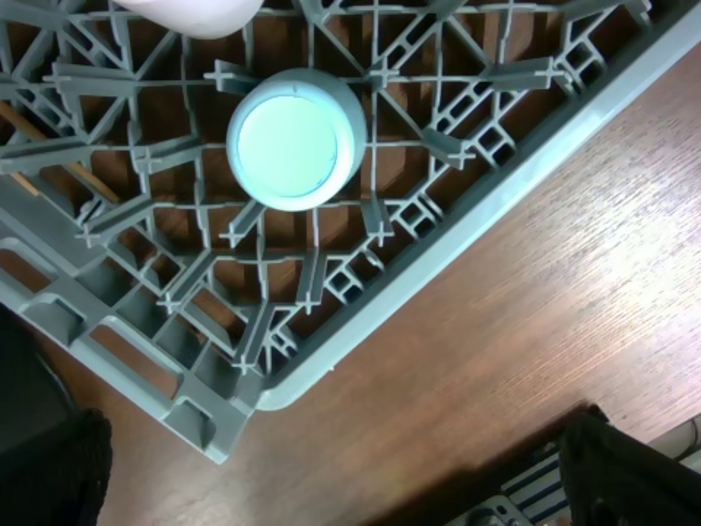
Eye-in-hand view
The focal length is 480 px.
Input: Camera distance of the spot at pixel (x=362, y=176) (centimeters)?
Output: That's 31.0 centimeters.
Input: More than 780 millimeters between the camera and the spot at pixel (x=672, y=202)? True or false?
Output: false
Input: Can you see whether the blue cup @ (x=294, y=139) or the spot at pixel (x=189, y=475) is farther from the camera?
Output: That would be the spot at pixel (x=189, y=475).
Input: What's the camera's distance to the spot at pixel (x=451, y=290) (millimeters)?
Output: That's 351 millimeters.
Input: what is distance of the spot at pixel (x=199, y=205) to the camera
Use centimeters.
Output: About 31.0 centimeters from the camera.
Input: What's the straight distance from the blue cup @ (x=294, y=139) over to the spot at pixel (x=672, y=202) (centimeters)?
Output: Just about 27.3 centimeters.
